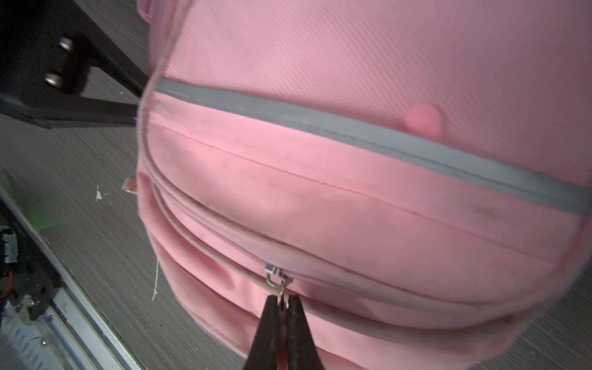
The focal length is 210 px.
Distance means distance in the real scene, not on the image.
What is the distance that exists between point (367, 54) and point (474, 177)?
0.05 meters

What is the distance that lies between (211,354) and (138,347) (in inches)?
3.83

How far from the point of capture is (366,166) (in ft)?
0.23

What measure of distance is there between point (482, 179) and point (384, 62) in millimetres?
45

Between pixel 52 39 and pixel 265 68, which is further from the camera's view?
pixel 52 39

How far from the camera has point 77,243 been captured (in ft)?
0.90

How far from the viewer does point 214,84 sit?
86 mm

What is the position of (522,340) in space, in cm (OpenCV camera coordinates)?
(19.0, 11.5, 16.5)

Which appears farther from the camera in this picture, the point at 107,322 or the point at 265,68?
the point at 107,322

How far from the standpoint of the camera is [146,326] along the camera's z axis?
0.807 ft

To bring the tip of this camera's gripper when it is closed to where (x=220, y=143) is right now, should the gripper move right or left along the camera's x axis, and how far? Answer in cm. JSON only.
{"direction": "left", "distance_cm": 2.6}

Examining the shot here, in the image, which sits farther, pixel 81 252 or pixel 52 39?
pixel 81 252

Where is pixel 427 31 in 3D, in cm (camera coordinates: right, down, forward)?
(4.3, -4.4, 6.2)

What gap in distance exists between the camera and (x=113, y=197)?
26.5 centimetres

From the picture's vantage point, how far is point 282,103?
7.4cm

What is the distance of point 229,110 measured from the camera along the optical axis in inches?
3.24

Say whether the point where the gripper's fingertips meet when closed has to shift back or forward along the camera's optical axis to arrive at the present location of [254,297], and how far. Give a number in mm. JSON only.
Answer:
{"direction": "forward", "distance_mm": 19}

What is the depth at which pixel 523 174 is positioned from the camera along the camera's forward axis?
6.2 centimetres

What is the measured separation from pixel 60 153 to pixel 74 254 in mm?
133

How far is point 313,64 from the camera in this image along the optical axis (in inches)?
2.77

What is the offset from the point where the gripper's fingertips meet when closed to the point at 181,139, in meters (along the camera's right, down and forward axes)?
(-0.046, -0.070, 0.000)

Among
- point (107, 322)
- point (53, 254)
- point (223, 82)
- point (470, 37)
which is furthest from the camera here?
point (53, 254)

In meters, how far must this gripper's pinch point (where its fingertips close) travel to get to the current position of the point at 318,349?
0.04

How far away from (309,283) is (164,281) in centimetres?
22.3

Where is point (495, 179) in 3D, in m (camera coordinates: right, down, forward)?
(0.065, -0.002, 0.063)

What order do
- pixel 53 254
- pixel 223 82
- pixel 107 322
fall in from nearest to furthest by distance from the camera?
pixel 223 82, pixel 107 322, pixel 53 254
